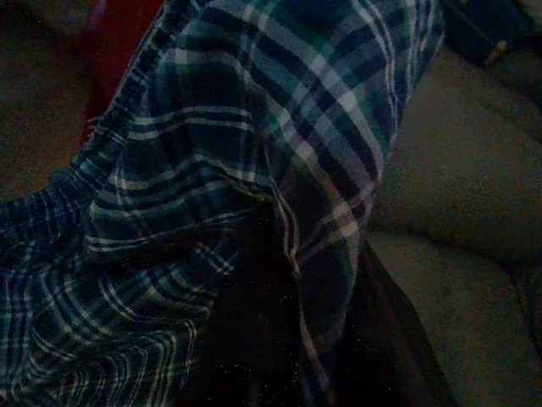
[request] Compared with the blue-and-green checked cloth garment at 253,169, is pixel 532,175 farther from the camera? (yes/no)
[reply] yes
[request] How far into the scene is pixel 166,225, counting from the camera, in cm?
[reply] Approximately 10.5 centimetres.
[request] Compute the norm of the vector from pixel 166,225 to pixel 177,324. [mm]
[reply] About 35 millimetres.
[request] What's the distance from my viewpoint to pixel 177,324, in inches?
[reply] Around 4.5 inches.
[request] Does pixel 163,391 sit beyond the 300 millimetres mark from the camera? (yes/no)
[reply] no
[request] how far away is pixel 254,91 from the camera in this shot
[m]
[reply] 0.070 metres.
